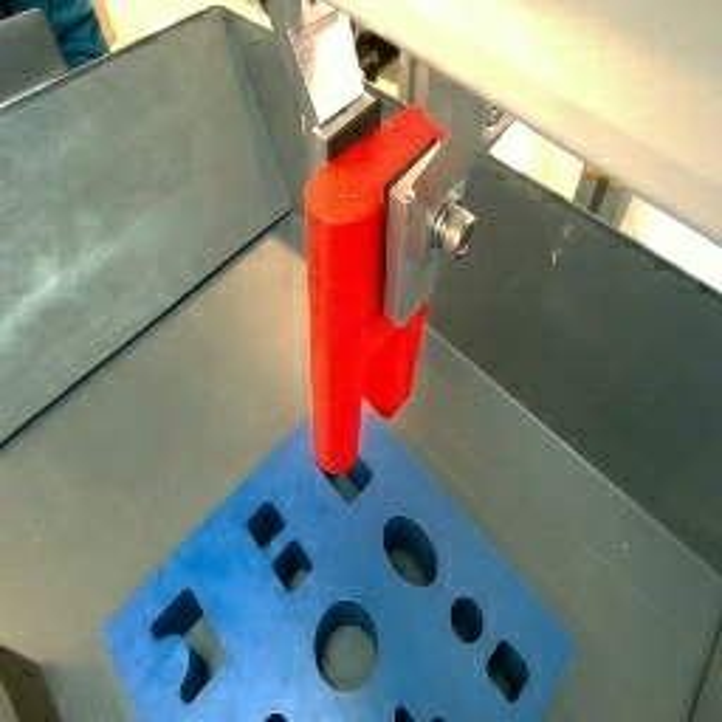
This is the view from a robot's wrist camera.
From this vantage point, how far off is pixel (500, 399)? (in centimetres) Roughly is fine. About 44 centimetres.
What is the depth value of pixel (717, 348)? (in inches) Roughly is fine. 12 inches or so.
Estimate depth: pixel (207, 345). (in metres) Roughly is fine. Pixel (207, 345) sits about 0.48 metres away.
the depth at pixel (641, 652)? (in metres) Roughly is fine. Around 0.33 metres.
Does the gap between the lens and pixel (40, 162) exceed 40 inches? nope
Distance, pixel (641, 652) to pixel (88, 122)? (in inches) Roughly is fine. approx 25 inches
